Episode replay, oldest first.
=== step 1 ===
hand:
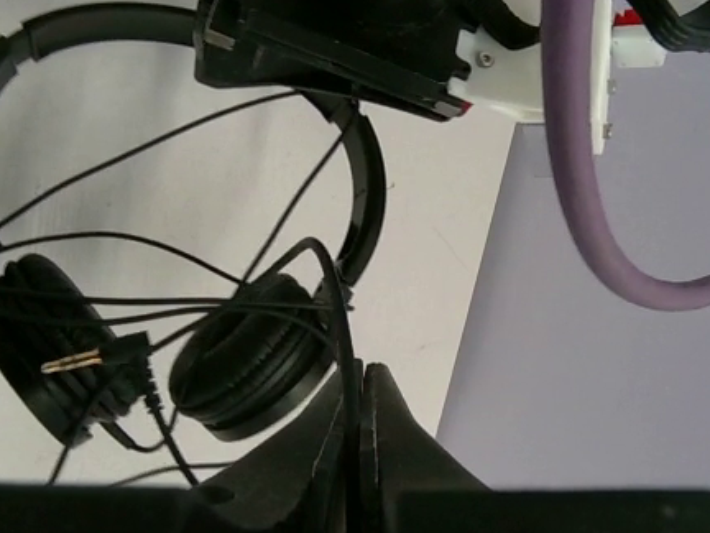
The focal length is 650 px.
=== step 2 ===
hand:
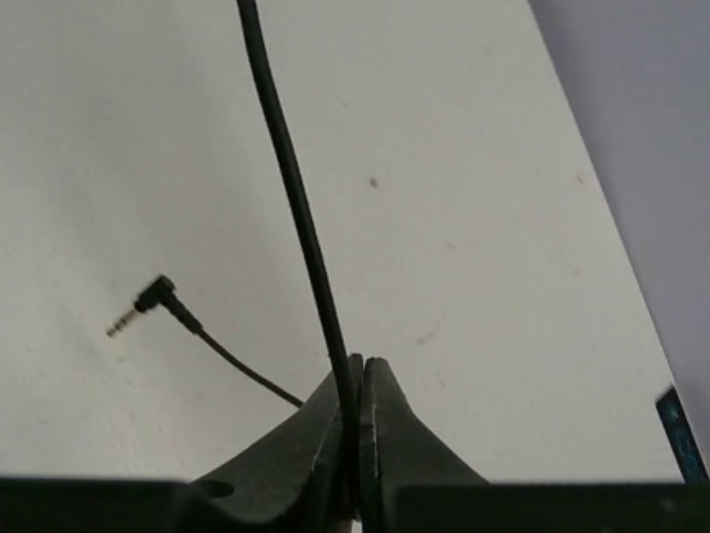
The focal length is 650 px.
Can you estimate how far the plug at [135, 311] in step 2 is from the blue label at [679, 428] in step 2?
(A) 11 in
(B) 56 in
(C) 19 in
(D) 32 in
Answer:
(C) 19 in
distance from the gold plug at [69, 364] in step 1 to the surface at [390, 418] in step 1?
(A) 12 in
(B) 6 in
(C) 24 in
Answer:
(B) 6 in
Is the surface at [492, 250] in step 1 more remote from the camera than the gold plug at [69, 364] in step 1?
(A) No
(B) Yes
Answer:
(B) Yes
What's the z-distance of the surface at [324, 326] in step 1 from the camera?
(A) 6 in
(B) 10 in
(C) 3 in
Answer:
(B) 10 in
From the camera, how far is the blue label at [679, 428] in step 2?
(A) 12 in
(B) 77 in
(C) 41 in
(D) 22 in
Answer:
(D) 22 in
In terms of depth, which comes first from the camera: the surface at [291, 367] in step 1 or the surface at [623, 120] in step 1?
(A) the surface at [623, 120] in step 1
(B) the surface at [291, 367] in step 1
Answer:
(B) the surface at [291, 367] in step 1
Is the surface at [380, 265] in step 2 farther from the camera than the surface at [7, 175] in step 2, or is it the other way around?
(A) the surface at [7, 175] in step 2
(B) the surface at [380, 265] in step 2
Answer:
(B) the surface at [380, 265] in step 2
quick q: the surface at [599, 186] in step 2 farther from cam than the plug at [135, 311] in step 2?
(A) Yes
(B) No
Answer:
(A) Yes
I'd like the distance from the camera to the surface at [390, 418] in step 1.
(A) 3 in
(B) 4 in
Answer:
(B) 4 in
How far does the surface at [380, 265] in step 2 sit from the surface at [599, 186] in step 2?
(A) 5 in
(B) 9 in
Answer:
(B) 9 in
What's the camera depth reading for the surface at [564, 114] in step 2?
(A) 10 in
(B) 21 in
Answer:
(B) 21 in
